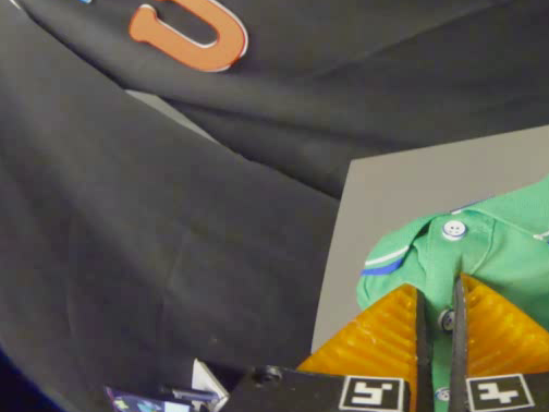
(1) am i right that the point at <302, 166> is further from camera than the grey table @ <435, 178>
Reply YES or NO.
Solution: YES
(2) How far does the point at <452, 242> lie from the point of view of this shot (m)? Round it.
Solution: approximately 0.13 m
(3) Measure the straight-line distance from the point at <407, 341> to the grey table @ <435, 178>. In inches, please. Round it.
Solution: approximately 11 in
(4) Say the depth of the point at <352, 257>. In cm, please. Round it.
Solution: approximately 40 cm
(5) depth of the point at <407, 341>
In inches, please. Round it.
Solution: approximately 4 in
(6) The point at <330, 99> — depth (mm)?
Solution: approximately 793 mm
